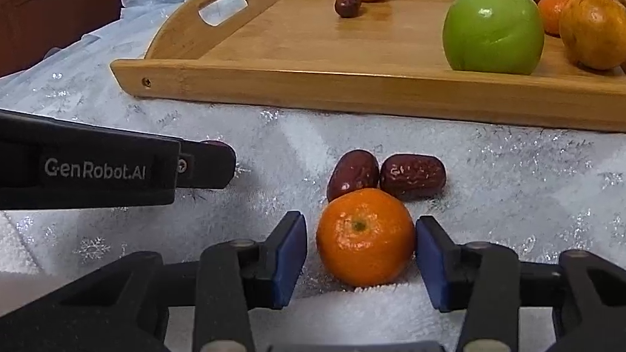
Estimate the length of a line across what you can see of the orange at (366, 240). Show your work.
Physical span ~ 3.0 cm
Opposite edges: (352, 192), (379, 284)
Span in the image = sqrt((379 - 352)**2 + (284 - 192)**2) = 96 px
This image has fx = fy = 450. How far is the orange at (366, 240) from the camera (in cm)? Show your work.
Depth = focal length * physical span / span in the image = 450 * 3.0 / 96 = 14.1 cm
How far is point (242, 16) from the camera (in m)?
0.386
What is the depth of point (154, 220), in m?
0.191
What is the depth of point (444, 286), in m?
0.096
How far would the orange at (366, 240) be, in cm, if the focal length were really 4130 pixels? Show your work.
Depth = focal length * physical span / span in the image = 4130 * 3.0 / 96 = 129.1 cm
